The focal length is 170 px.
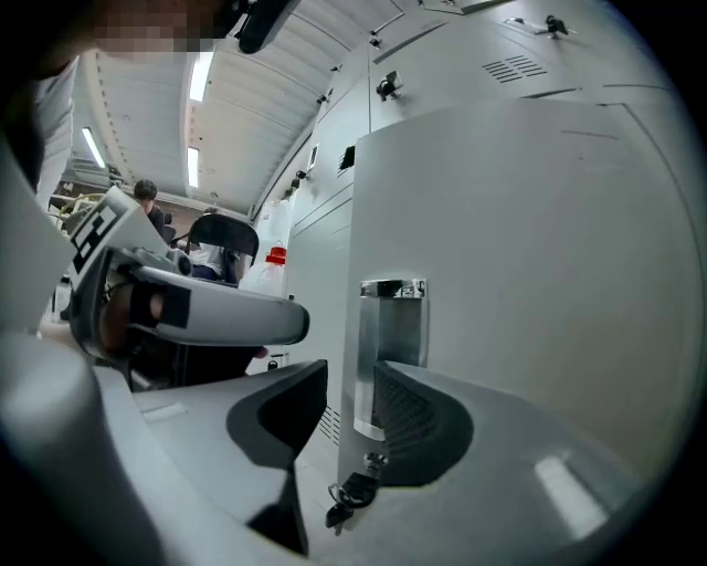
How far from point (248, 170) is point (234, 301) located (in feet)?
10.850

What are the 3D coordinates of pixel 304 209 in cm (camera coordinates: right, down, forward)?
(-11.6, -17.3, 38.2)

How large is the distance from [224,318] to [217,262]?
1710 mm

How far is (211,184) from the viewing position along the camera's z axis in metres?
2.377

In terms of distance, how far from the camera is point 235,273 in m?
1.456

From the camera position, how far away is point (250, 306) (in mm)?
78

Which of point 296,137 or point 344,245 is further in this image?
point 296,137

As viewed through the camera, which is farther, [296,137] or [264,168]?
[264,168]

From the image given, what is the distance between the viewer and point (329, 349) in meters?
0.232

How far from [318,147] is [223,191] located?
3.642 metres

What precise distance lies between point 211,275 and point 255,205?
2.767 m

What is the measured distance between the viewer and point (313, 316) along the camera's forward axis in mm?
278

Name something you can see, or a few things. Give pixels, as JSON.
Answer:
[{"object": "locker door", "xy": [531, 243]}]

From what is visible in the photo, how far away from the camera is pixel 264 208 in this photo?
4.887ft

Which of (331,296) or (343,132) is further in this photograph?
(343,132)

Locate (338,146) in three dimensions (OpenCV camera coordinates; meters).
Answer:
(-0.029, -0.295, 0.310)

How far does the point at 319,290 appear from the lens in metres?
0.273

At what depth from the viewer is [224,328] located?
67 millimetres
